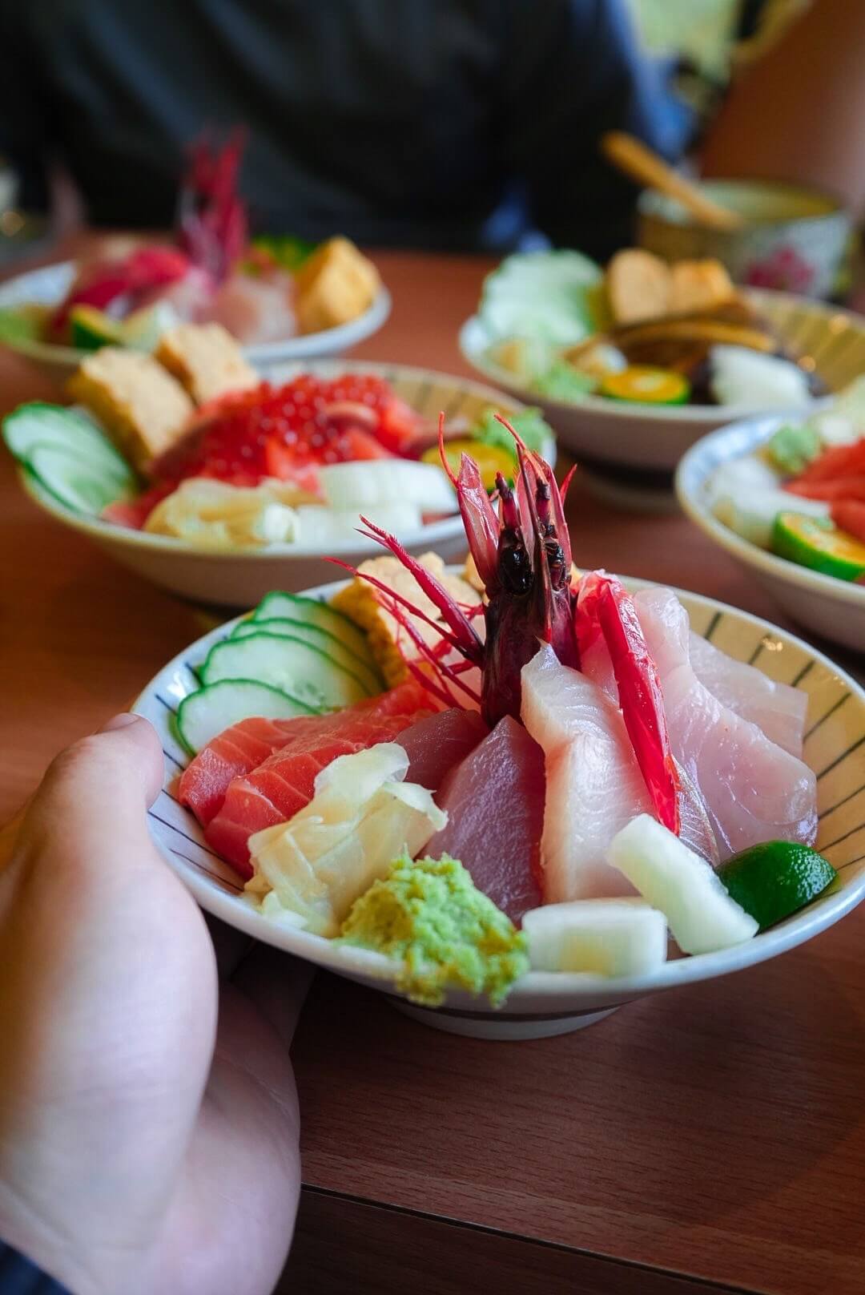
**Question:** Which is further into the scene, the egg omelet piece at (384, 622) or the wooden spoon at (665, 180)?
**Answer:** wooden spoon

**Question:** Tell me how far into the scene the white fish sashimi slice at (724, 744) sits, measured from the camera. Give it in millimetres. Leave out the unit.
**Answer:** 452

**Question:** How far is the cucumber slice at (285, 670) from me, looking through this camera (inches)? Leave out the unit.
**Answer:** 19.9

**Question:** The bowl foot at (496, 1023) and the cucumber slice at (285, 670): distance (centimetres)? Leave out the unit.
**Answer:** 13.3

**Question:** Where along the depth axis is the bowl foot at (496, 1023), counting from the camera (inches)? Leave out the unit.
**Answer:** 17.0

